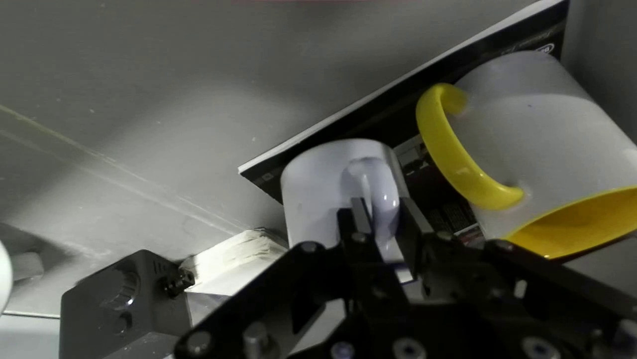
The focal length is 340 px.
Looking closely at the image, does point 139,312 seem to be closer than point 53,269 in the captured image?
Yes

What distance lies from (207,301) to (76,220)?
0.490 feet

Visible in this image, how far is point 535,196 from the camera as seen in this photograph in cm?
15.6

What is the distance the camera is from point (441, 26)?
17.7 centimetres

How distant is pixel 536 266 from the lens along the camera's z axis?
10.8 centimetres

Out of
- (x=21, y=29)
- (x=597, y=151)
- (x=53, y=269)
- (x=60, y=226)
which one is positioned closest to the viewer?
(x=21, y=29)

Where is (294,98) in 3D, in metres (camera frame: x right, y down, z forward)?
(-0.011, -0.045, 0.191)

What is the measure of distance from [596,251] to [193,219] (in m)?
0.381

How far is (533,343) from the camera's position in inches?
2.75

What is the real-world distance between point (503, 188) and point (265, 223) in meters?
0.192

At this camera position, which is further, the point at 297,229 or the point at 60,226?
the point at 60,226

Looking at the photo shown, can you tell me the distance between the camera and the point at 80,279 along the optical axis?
29.7cm

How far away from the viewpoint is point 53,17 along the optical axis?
0.132m

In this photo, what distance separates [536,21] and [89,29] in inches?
8.54

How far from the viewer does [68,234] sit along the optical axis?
240 mm

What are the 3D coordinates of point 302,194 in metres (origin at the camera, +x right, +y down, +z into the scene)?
(-0.006, 0.009, 0.191)

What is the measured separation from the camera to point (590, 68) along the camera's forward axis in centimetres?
20.3
